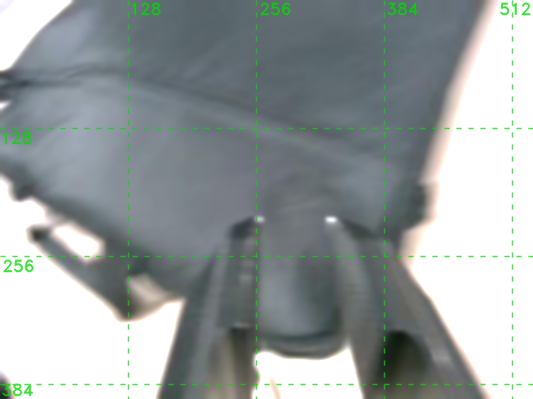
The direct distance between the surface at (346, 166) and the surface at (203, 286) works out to 11.9 cm.
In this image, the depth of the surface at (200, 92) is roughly 21.1 cm.
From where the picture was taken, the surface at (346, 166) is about 16.8 cm away.
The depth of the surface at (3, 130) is 27.6 cm.
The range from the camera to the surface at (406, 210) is 15.6 cm.
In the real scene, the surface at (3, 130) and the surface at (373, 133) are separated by 30.2 cm, point to point.
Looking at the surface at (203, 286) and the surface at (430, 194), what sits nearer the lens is the surface at (203, 286).
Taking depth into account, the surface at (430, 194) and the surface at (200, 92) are 15.0 cm apart.
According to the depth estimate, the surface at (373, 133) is 17.1 cm from the camera.
